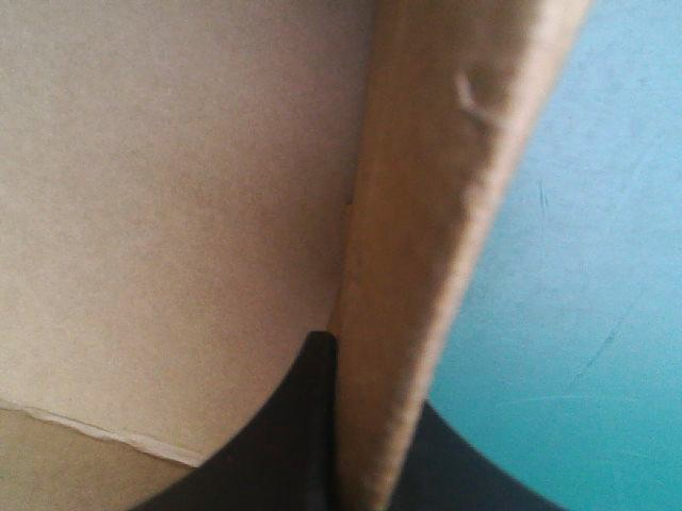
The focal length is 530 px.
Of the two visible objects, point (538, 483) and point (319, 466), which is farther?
point (538, 483)

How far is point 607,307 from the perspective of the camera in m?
0.17

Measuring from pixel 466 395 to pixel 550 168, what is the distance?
0.269 ft

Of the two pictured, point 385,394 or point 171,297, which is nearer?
point 385,394

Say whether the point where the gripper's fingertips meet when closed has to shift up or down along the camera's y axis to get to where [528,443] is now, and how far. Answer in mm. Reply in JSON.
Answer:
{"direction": "down", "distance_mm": 43}

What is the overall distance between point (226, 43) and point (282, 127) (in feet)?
0.09

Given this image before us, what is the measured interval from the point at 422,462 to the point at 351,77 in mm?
114

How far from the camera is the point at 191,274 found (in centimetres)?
17.5

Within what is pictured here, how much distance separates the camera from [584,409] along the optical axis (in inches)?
7.15

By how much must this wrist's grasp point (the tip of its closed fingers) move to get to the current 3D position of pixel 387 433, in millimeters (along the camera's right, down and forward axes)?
(6, -2, -44)

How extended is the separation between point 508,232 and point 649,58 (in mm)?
63

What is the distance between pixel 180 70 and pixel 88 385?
0.379 feet

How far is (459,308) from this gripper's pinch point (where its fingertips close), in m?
0.06

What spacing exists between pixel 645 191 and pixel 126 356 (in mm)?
178

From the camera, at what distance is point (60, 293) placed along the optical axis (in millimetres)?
180

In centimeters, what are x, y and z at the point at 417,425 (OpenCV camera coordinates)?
(1.2, 3.0, 8.1)

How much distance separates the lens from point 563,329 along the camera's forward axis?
0.572 feet

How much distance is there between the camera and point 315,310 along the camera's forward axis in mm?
175

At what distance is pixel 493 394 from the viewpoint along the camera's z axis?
183 millimetres

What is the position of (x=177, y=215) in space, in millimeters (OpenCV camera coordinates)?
(-52, -5, 170)

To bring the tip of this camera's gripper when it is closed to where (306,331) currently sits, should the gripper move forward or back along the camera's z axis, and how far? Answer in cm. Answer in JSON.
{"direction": "forward", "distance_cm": 5.5}

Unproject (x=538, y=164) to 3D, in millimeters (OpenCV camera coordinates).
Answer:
(60, -20, 160)

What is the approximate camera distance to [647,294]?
16.9 cm

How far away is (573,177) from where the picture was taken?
0.16 meters
